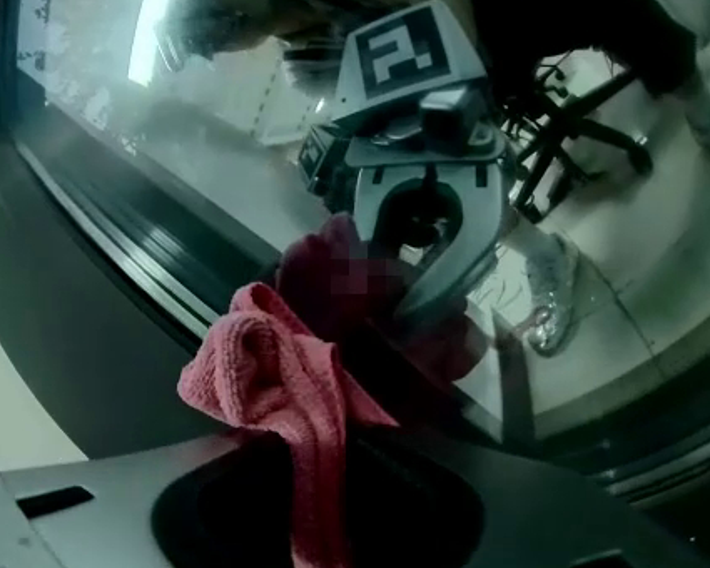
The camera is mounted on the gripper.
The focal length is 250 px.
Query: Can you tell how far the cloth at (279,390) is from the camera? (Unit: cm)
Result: Roughly 9.0 cm.
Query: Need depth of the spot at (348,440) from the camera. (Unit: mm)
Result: I'd say 85 mm.
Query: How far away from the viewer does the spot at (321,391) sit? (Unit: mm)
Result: 92 mm or so.
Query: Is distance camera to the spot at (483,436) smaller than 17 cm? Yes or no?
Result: No
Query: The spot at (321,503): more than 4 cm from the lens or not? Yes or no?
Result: Yes
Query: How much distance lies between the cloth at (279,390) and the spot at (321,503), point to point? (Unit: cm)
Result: It's about 4.7 cm.
